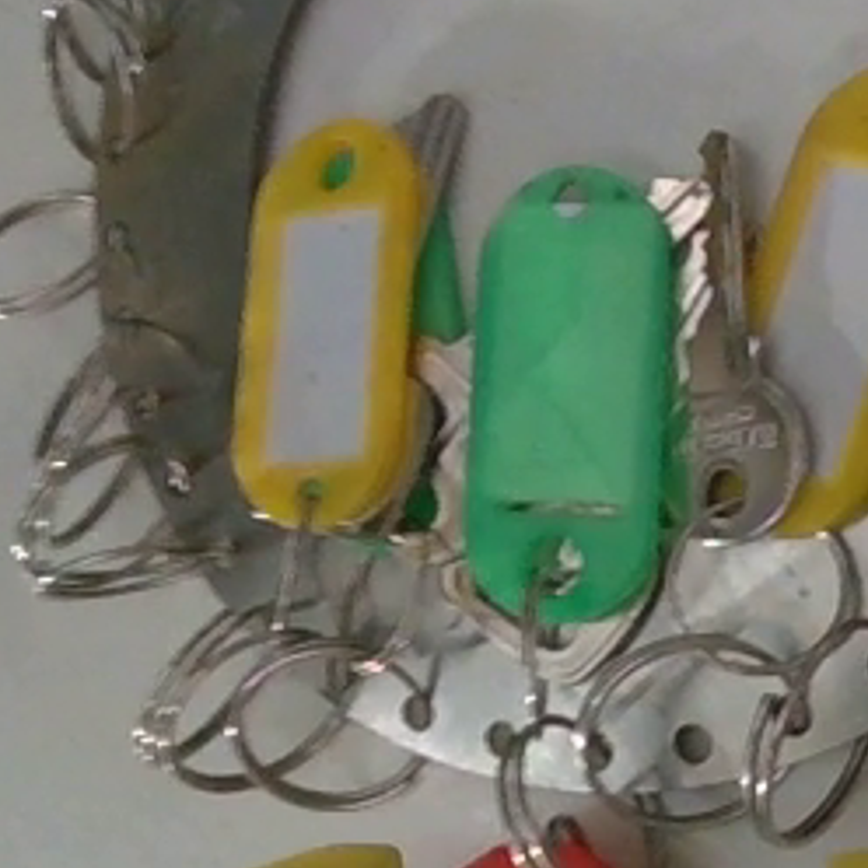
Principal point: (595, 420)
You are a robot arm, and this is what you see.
Find the green-tagged key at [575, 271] in the camera frame (x right, y down, z forward) and report its coordinates in inches.

[-0.1, -0.6, 5.7]

